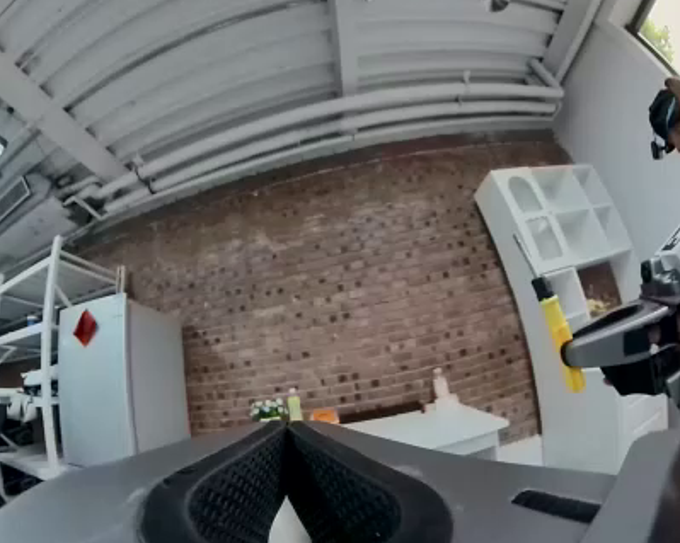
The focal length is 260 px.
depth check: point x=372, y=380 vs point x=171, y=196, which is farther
point x=171, y=196

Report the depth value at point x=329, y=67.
1.62 m

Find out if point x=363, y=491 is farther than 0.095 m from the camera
no

